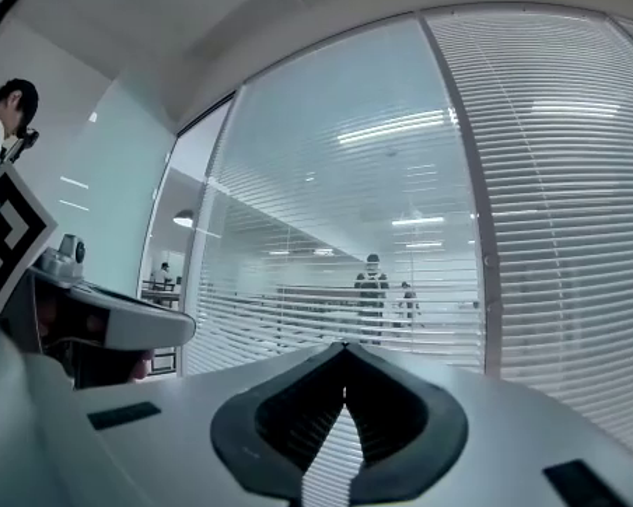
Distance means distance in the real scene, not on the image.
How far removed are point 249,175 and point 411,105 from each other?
59.0cm

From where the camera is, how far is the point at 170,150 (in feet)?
4.870

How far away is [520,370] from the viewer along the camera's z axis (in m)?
0.261

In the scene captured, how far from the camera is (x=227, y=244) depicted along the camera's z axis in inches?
28.79

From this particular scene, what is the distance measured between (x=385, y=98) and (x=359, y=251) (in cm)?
47.2

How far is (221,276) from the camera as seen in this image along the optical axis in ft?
2.344

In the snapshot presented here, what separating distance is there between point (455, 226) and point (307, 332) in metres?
0.420

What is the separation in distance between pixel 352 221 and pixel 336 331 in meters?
0.262

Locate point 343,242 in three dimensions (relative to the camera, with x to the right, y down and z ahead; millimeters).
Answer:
(66, -25, 507)

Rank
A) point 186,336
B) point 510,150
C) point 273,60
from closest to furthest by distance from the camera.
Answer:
1. point 186,336
2. point 510,150
3. point 273,60

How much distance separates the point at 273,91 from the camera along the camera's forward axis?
0.825 metres

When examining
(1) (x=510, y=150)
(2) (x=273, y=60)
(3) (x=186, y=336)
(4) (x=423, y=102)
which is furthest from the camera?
(2) (x=273, y=60)

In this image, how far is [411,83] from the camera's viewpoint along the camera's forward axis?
1.589 feet

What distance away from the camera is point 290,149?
667mm

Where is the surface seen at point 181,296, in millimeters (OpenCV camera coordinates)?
(-562, 182, 817)

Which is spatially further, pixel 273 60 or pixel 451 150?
pixel 273 60

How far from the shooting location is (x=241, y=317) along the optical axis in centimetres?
63.6

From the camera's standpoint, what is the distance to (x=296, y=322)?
53.6 cm

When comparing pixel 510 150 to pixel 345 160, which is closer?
pixel 510 150

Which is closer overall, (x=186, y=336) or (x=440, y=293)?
(x=186, y=336)

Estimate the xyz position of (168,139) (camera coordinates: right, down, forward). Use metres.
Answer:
(-1.262, -0.919, 1.466)

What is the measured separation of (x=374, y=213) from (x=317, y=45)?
0.965 meters

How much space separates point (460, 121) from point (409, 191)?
0.230 m
